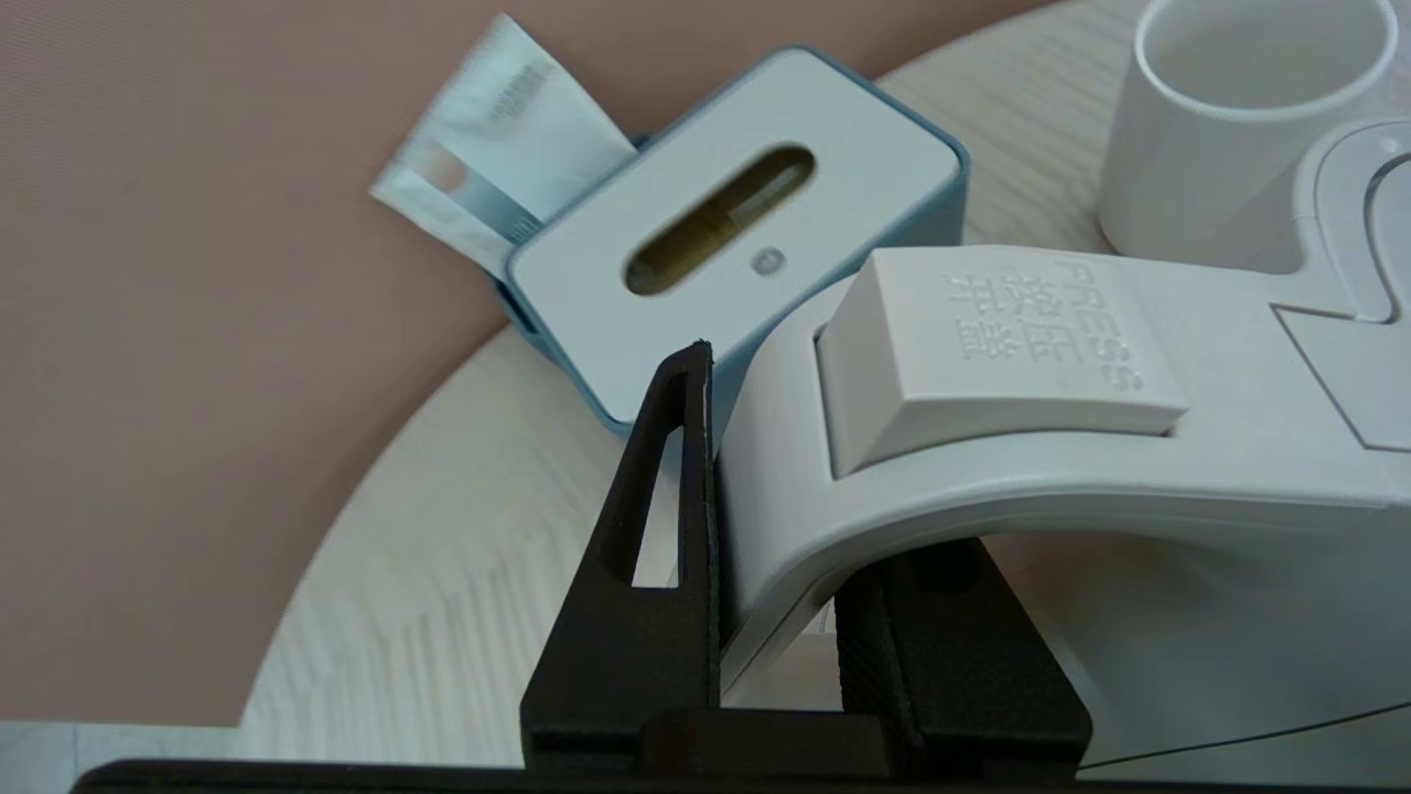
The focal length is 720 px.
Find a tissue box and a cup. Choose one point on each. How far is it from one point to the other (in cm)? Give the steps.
Tissue box: at (639, 288), depth: about 31.1 cm
Cup: at (1257, 70), depth: about 29.1 cm
Offset across the image: about 26.8 cm
Depth offset = 31.1 - 29.1 = 2.0 cm
Straight-line distance = sqrt(offset across the image^2 + depth offset^2) = sqrt(26.8^2 + 2.0^2) = 26.9 cm
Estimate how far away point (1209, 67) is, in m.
0.29
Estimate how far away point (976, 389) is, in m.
0.07
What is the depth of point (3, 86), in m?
0.25
